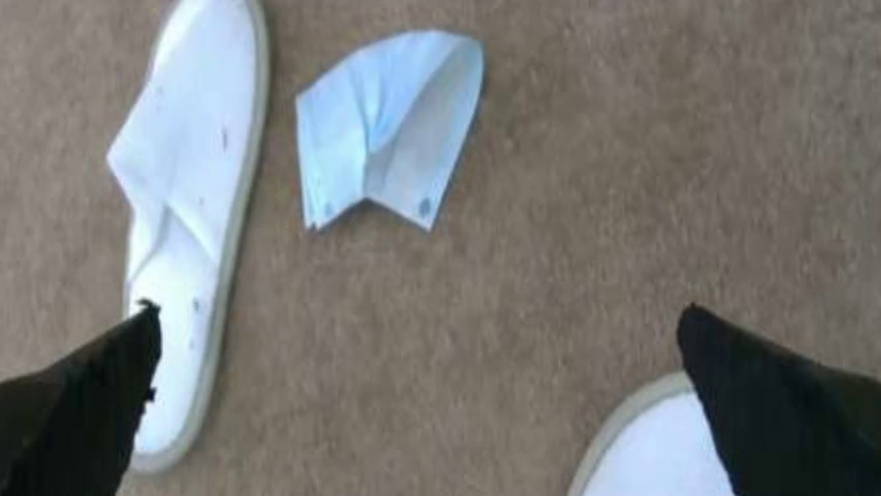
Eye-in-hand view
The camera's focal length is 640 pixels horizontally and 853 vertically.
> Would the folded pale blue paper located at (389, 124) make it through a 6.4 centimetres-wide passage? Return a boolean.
False
